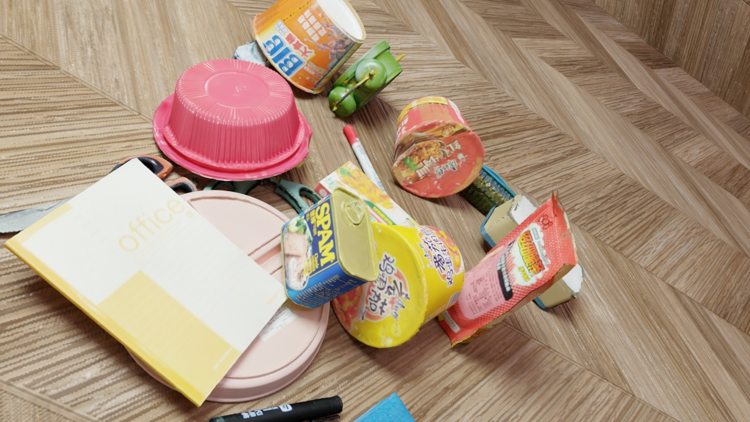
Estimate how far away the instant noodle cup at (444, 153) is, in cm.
83.1
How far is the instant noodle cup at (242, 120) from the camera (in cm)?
65.1
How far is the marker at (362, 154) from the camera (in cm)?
80.0
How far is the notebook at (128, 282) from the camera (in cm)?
49.0
